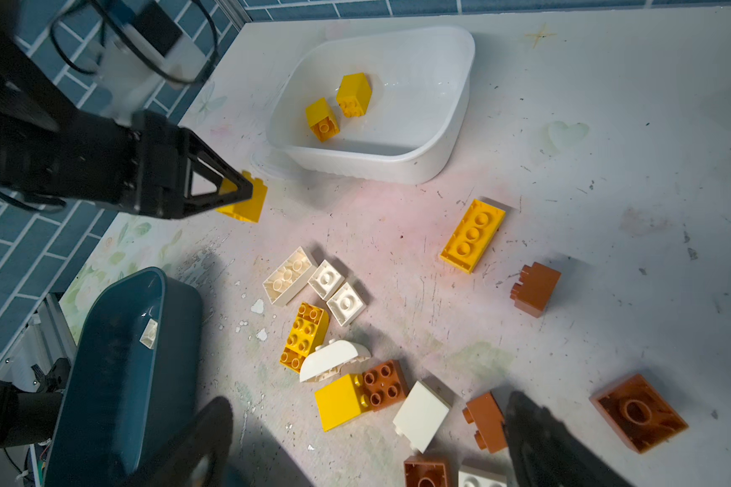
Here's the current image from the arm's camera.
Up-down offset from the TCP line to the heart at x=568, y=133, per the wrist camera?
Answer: I'd say 55 mm up.
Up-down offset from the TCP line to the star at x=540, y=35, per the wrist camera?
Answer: I'd say 144 mm up.
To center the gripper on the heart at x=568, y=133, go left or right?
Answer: Looks like right.
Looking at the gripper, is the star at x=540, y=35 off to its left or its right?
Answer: For the star at x=540, y=35, it's right.
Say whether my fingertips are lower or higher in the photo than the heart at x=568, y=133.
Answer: The fingertips are lower in the photo.
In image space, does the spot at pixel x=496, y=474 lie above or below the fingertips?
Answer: The spot at pixel x=496, y=474 appears below the fingertips in the photo.
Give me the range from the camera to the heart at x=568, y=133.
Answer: About 280 mm.
